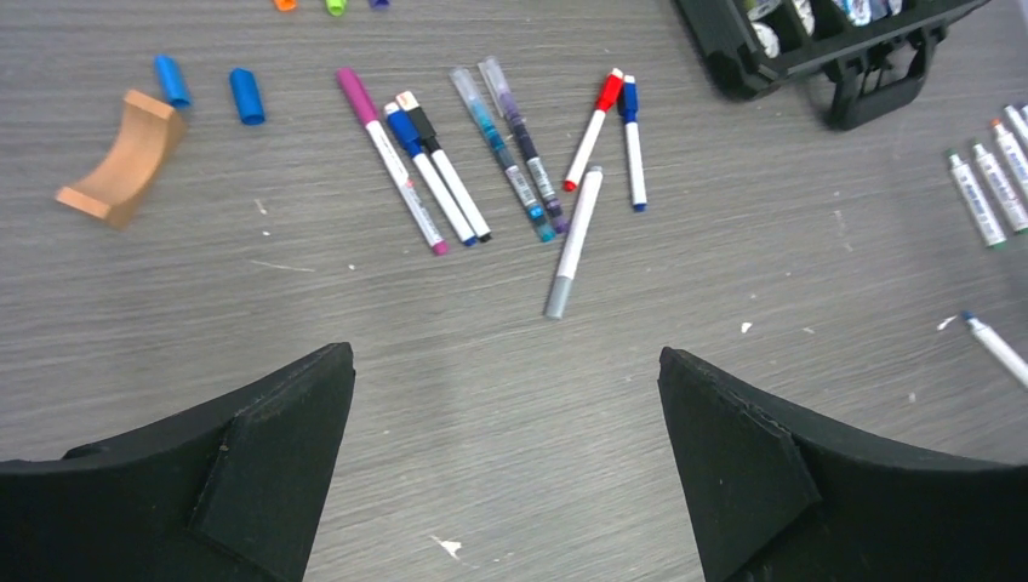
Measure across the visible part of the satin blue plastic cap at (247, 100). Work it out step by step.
Real span ≈ 3.4 cm
Opposite edges: (239, 69), (254, 124)
Span in pixels = √((254 − 239)² + (124 − 69)²) = 57 px
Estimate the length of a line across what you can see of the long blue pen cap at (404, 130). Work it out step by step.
Real span ≈ 4.0 cm
Opposite edges: (389, 103), (417, 154)
Span in pixels = √((417 − 389)² + (154 − 103)²) = 58 px
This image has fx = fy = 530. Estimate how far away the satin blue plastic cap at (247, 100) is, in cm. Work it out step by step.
Distance = focal length × real span ÷ span in pixels = 530 × 3.4 ÷ 57 = 31.6 cm
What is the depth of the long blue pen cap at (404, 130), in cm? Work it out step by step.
Distance = focal length × real span ÷ span in pixels = 530 × 4.0 ÷ 58 = 36.6 cm
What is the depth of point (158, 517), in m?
0.068
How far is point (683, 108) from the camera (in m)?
0.442
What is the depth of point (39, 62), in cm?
30.7
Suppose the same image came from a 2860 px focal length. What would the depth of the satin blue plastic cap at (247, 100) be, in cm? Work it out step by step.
Distance = focal length × real span ÷ span in pixels = 2860 × 3.4 ÷ 57 = 170.6 cm
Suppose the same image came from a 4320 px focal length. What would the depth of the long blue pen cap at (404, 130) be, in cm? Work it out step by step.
Distance = focal length × real span ÷ span in pixels = 4320 × 4.0 ÷ 58 = 297.9 cm
